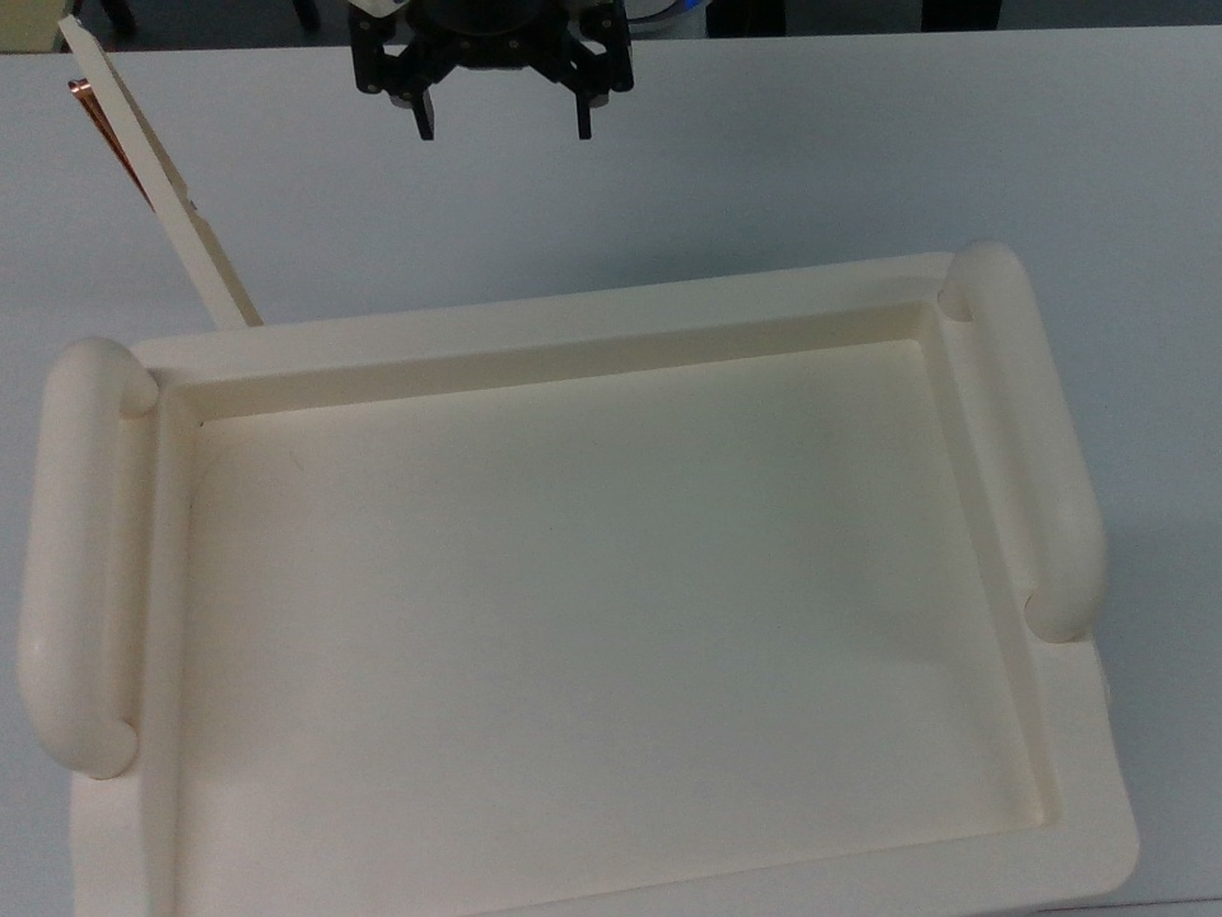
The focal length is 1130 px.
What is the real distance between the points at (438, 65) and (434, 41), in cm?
1.3
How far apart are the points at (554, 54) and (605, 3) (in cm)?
5.0
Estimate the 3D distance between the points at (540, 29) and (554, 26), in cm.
0.8
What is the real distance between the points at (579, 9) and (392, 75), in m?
0.116
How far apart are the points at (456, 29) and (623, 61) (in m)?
0.099
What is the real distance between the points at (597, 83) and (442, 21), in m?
0.109
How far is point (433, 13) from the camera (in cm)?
56.1
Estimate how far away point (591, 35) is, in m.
0.606
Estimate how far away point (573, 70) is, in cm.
62.9
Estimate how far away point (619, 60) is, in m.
0.624
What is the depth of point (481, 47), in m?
0.610
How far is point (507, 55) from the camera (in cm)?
61.7
